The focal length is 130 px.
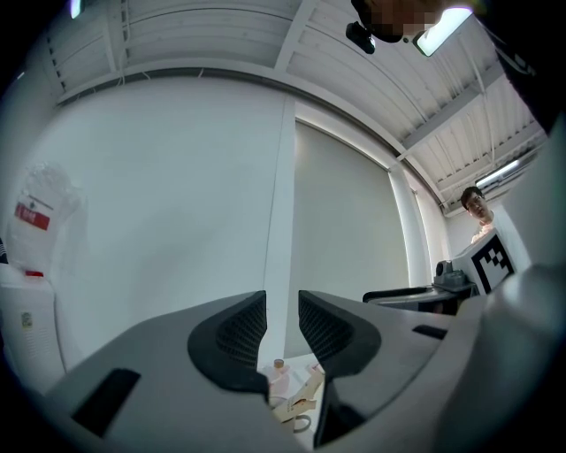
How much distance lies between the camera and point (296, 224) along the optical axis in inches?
30.19

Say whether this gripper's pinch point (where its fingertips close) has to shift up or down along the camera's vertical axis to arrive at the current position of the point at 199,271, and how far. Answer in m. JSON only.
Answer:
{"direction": "down", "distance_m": 0.093}

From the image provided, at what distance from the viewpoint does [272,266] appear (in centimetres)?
47.0

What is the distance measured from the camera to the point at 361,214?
102.4 centimetres

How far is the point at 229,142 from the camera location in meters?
0.583

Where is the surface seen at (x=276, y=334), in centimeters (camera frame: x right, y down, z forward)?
(-2.3, 38.4, 39.5)

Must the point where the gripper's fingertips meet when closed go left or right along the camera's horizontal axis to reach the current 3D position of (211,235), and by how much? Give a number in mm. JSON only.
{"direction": "left", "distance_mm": 255}

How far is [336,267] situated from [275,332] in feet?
1.772

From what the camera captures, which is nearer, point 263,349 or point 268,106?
point 263,349

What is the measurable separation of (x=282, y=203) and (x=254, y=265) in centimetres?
28.0

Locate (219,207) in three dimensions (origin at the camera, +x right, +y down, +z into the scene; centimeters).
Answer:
(-23.7, -7.1, 47.1)

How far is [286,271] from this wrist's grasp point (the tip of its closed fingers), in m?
0.390

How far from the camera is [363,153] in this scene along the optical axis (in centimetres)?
139.2

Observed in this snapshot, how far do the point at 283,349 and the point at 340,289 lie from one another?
512 millimetres

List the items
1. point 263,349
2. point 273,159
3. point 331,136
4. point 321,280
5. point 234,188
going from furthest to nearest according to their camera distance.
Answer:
1. point 331,136
2. point 321,280
3. point 273,159
4. point 234,188
5. point 263,349

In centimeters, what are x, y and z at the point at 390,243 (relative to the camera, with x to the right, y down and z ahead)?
(105.5, 17.1, 109.9)

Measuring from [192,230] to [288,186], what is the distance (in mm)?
444

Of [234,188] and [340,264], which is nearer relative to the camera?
[234,188]

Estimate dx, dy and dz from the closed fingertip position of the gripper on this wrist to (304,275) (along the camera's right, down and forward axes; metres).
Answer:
(0.110, 0.214, 0.582)

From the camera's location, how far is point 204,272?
1.271 ft

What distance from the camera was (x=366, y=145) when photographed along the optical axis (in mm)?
1313

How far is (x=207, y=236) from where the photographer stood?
0.425m

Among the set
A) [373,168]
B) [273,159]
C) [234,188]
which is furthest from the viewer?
[373,168]

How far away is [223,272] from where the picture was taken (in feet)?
1.341

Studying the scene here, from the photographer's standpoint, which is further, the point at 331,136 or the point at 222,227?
the point at 331,136

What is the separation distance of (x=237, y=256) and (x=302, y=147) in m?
1.004

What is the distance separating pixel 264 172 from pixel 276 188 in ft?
0.317
